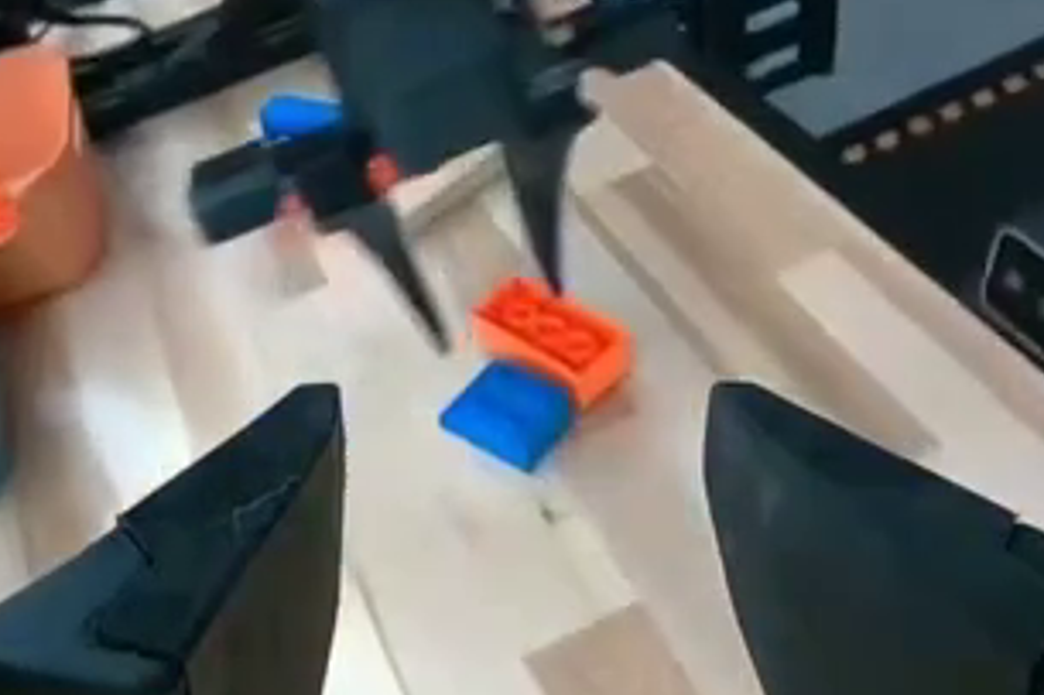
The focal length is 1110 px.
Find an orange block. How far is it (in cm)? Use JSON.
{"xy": [535, 326], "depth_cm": 47.9}
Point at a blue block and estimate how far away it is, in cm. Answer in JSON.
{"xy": [515, 412], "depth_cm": 45.1}
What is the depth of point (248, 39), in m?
0.717
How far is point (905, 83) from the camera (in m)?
1.996
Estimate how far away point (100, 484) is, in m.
0.491
